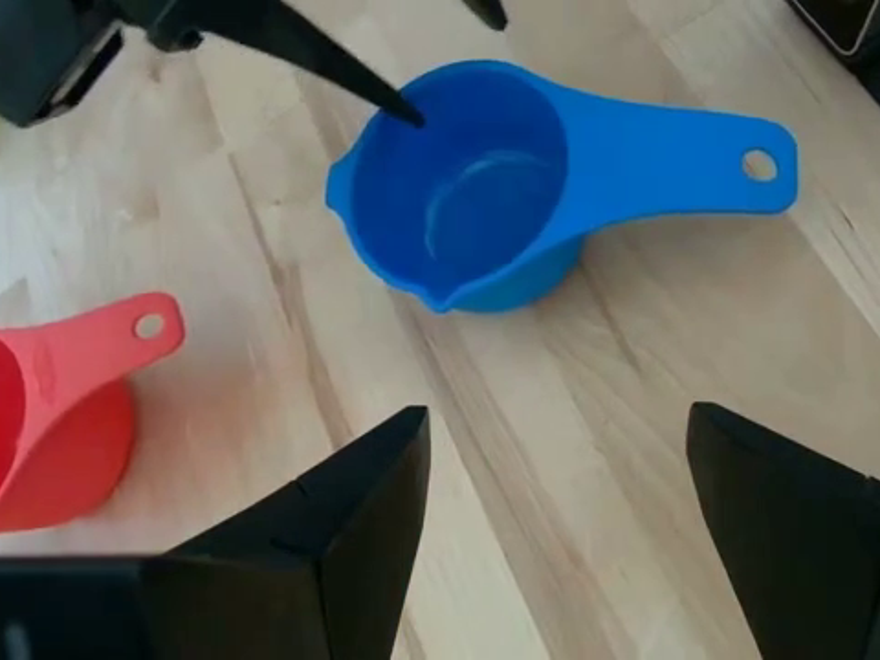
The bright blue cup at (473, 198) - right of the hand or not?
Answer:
No.
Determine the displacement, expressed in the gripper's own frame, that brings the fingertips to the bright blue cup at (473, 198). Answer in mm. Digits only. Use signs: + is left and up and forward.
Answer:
[25, 26, 142]
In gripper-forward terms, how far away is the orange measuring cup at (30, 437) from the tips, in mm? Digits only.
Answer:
88
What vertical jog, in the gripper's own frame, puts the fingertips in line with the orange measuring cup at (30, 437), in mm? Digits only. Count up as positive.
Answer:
-51
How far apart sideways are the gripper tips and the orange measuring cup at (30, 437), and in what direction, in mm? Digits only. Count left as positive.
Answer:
182
